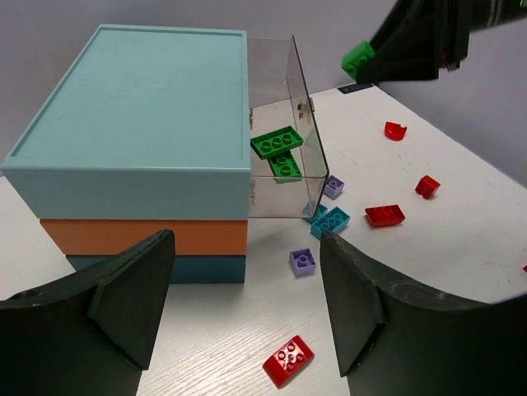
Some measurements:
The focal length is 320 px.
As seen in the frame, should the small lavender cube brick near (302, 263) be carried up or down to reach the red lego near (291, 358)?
down
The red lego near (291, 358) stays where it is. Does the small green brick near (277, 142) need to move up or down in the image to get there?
down
